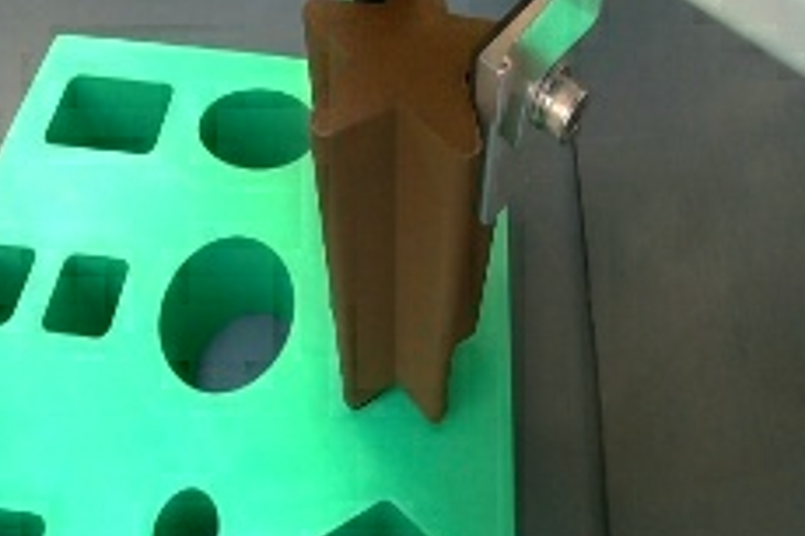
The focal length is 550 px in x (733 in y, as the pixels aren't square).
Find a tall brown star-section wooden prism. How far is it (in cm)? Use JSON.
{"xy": [397, 124], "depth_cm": 11.8}
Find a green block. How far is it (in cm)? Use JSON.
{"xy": [141, 201], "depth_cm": 23.4}
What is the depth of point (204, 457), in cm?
19.0
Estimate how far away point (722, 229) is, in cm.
23.3
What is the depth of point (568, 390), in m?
0.26
